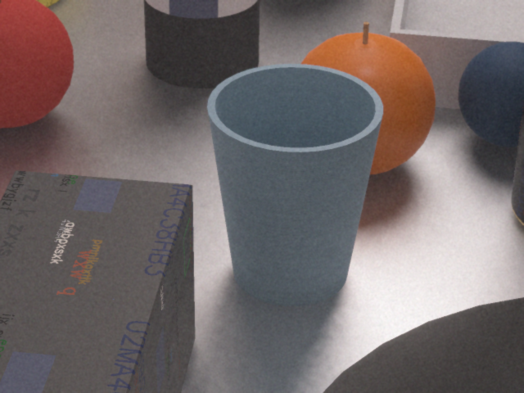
Where along the depth axis is the cup at x=293, y=188, counting from the camera? Answer: 55.6 cm
What distance is the surface at x=363, y=352 from the camera at? Answer: 57.3 cm
From the viewpoint of this shot, is the surface at x=456, y=76 under 40 cm away? True or false? Answer: False
Tell me how far into the scene the surface at x=351, y=156 sits, measured from the camera. Answer: 55.5 cm
